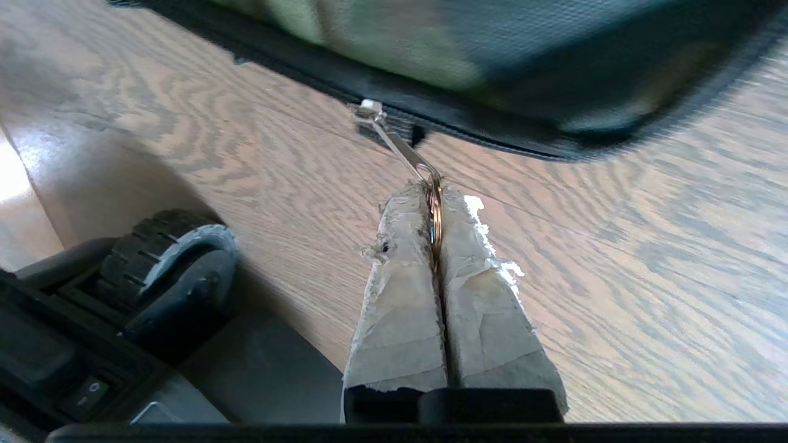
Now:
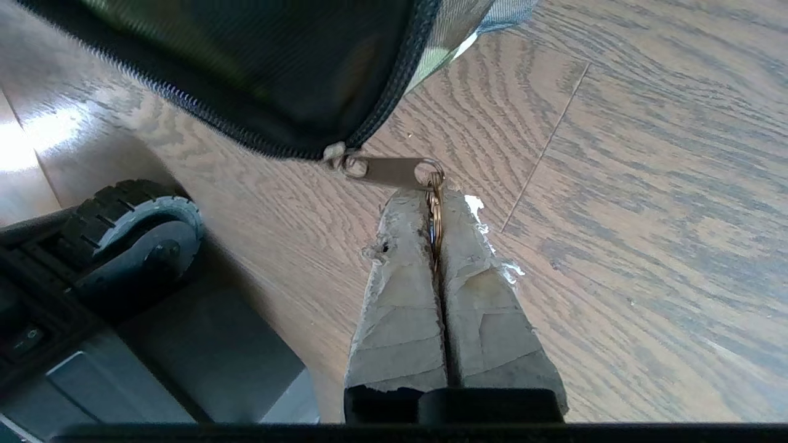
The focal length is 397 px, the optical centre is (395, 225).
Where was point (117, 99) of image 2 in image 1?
[145, 125]
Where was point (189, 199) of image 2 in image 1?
[226, 226]
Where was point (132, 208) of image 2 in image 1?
[175, 240]
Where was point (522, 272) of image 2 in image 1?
[614, 277]
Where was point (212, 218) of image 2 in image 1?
[249, 243]
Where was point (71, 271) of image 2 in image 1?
[118, 313]
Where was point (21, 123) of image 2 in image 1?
[19, 156]
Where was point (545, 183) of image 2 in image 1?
[652, 187]
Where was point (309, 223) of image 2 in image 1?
[368, 243]
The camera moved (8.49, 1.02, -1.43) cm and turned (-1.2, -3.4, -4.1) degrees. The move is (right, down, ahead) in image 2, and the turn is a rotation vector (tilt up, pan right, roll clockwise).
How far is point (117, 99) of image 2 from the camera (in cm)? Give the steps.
Match in image 1: (145, 125)
Lens distortion: small
Without the rotation = (145, 125) rotated by (1.2, 3.4, 4.1) degrees = (183, 103)
Disparity in x = 183 - 117 = 66 px
Pixels from centre = 183 - 395 = -212 px
Depth = (focal length * move right - pixels from centre * move ahead) / disparity = (397 * 8.49 - (-212) * (-1.43)) / 66 = (3370.53 - 303.16) / 66 = 3067.37 / 66 = 46.5 cm
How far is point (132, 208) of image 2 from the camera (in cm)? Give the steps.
Match in image 1: (175, 240)
Lens distortion: small
Without the rotation = (175, 240) rotated by (1.2, 3.4, 4.1) degrees = (205, 217)
Disparity in x = 205 - 132 = 73 px
Pixels from centre = 205 - 395 = -190 px
Depth = (focal length * move right - pixels from centre * move ahead) / disparity = (397 * 8.49 - (-190) * (-1.43)) / 73 = (3370.53 - 271.7) / 73 = 3098.83 / 73 = 42.4 cm
